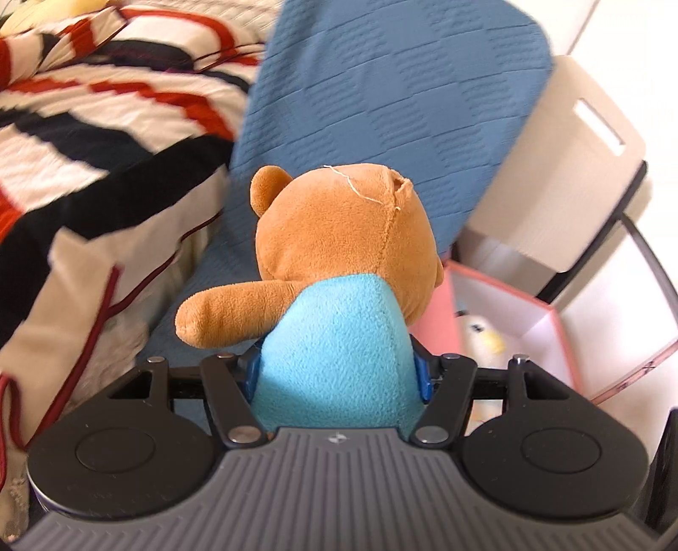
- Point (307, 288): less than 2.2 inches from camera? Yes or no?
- No
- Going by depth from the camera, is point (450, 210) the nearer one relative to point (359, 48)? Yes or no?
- No
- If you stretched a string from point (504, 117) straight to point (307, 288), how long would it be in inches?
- About 15.9 inches apart.
